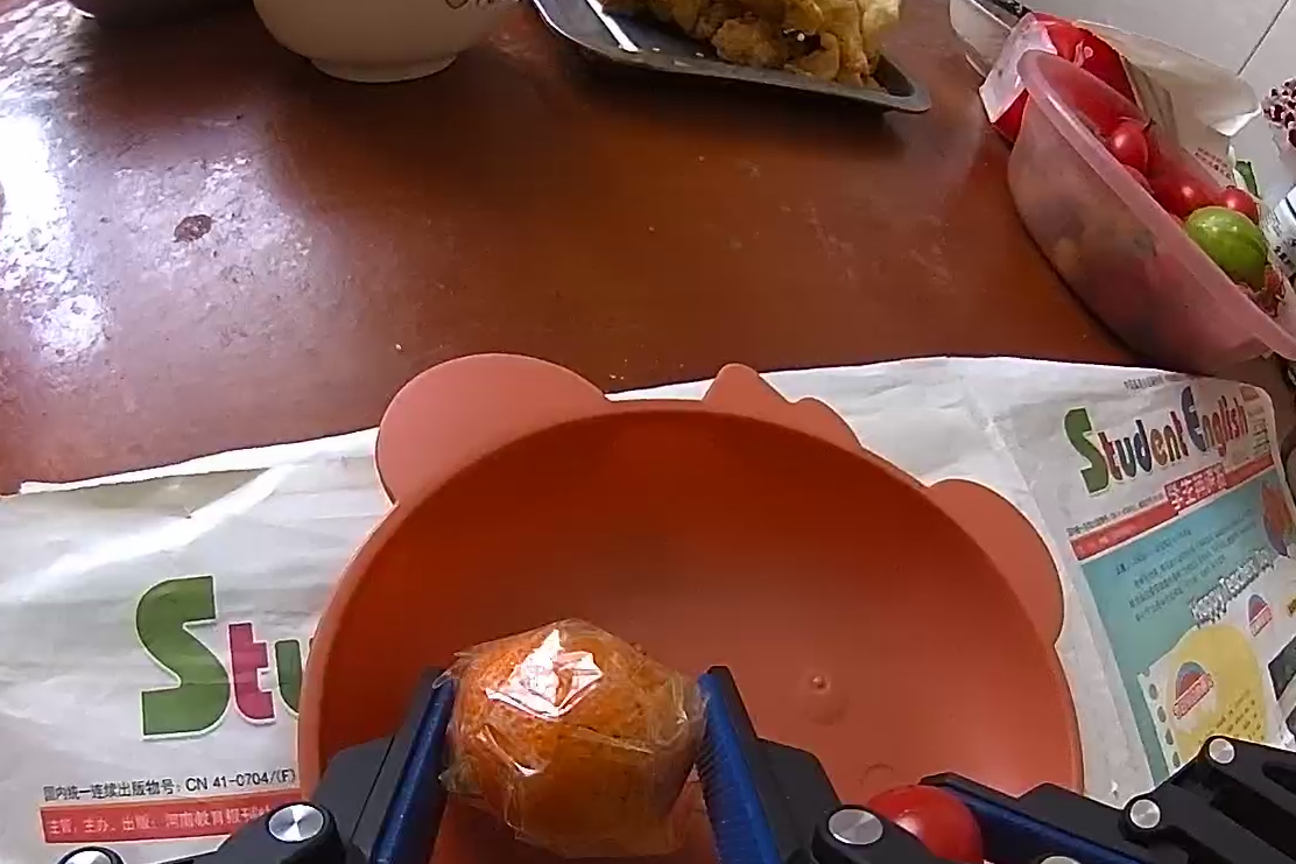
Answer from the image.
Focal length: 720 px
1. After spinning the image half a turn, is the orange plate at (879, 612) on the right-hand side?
no
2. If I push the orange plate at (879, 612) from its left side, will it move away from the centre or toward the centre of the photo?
away from the centre
